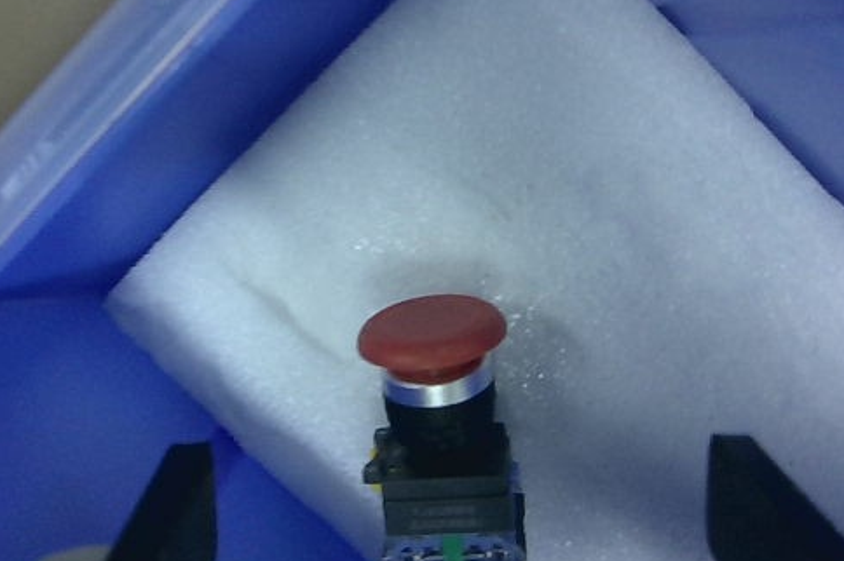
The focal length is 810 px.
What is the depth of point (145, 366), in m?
0.213
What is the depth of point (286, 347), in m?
0.208
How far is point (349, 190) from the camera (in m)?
0.203
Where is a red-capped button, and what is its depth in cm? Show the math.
Position in the image: (431, 340)
Edge pixels: (358, 339), (503, 339)
Size in the image = 503 - 358 = 145 px
Real size ≈ 3.4 cm
Depth = focal length * real size / size in the image = 810 * 3.4 / 145 = 19.0 cm
